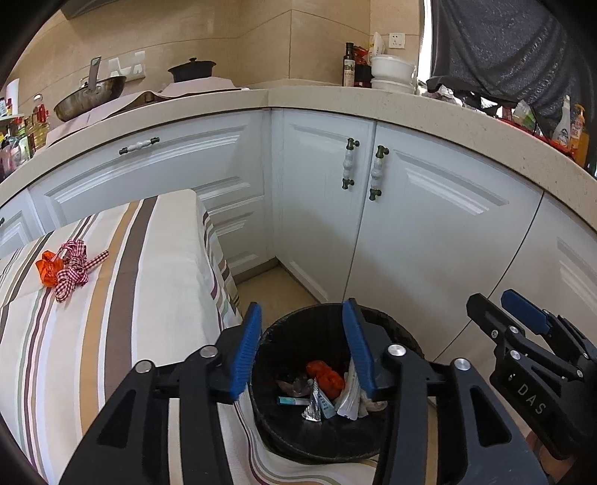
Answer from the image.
- How far does the camera sit from pixel (218, 187) in inches? Just the number.
= 27.0
- Measure pixel (315, 411) to pixel (218, 187), straight line. (Unit: inches) Just the number.
= 26.3
- What is the direct line distance between pixel (335, 403) and pixel (234, 246) in inches? Just the number.
= 26.4
- What depth would a depth sensor at the camera report for pixel (335, 403) in inches? Just the number.
= 13.6
- Estimate how far from the lens pixel (146, 130) is. (Unit: inches) Just the number.
= 17.1
